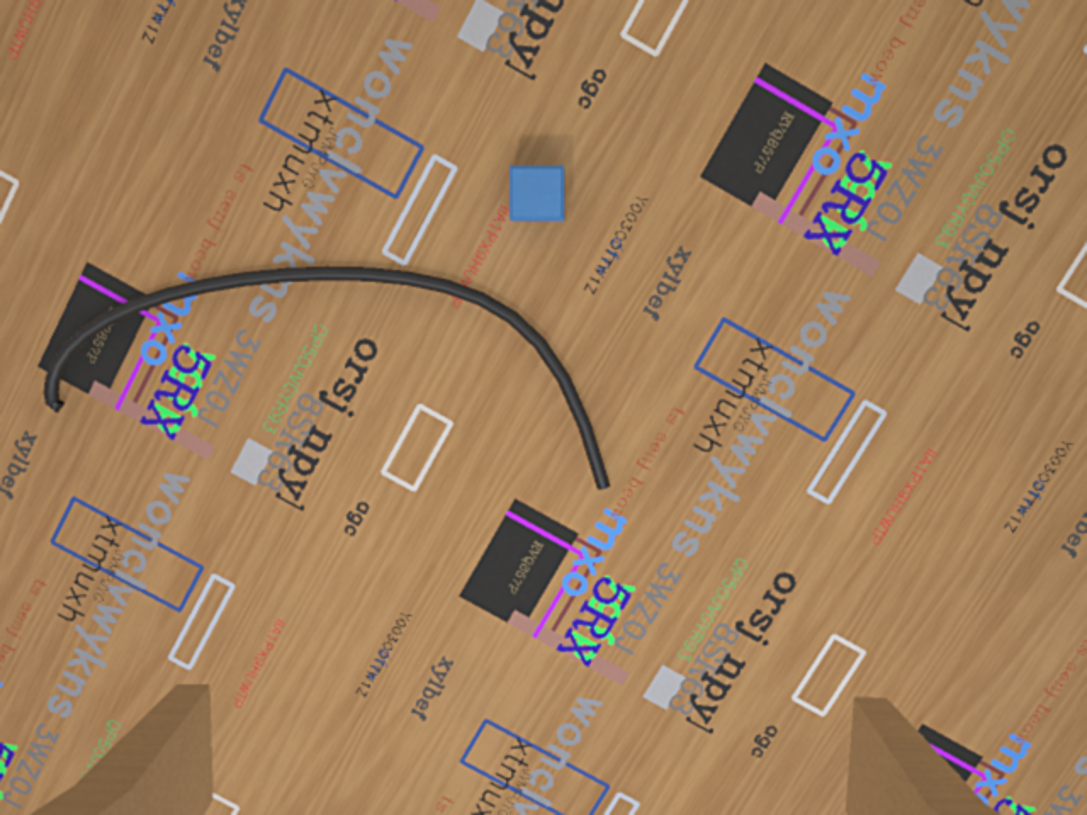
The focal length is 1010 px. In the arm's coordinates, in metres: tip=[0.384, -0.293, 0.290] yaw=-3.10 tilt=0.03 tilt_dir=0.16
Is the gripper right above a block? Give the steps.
Block: pixel (535, 192)
Where the gripper would land: (561, 402)
Offset right in the image ≈ -0.011 m
Offset up in the image ≈ 0.087 m
Image right, in the arm's axes = (cos(yaw), sin(yaw)) = (cos(-3.10), sin(-3.10)) = (-0.999, -0.042)
Image up, in the arm's axes = (-sin(yaw), cos(yaw)) = (0.042, -0.999)
Move = offset right × image right + offset up × image up = -0.011 × (-0.999, -0.042) + 0.087 × (0.042, -0.999) = (0.015, -0.086) m
Target = tip + move = (0.384, -0.293) + (0.015, -0.086) = (0.399, -0.379) m
Distance to move = √(0.015² + (-0.086)²) = 0.087 m
Lined up (within 0.02 m)? 0.087 ≥ 0.02, so no
